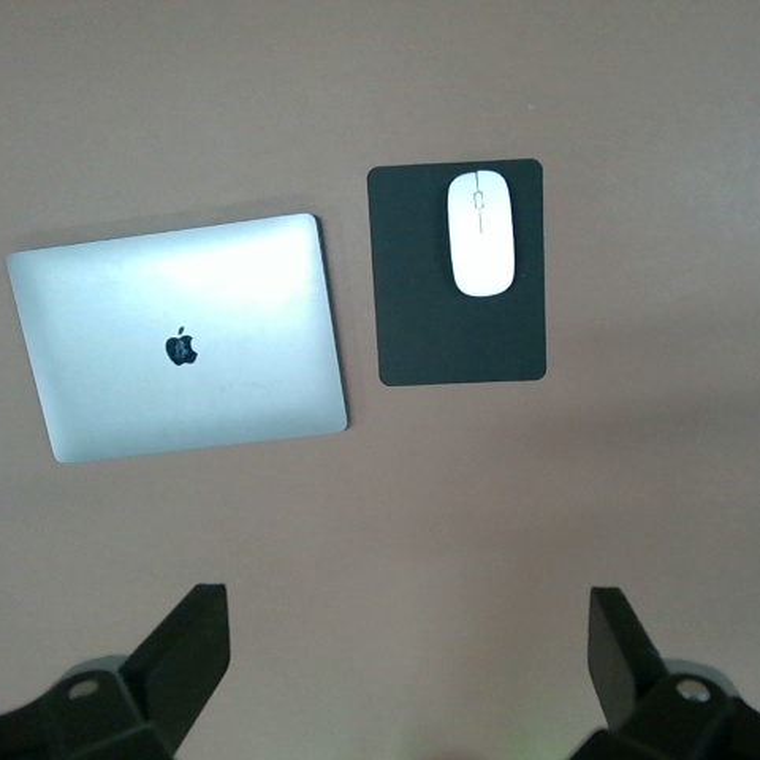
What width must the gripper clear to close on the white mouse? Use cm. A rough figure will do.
~6 cm

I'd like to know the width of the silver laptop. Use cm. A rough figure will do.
~21 cm

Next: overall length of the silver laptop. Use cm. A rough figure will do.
~31 cm

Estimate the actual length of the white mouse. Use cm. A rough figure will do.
~11 cm

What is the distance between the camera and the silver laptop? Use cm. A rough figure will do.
~60 cm

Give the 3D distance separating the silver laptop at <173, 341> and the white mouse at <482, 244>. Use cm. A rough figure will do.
~32 cm

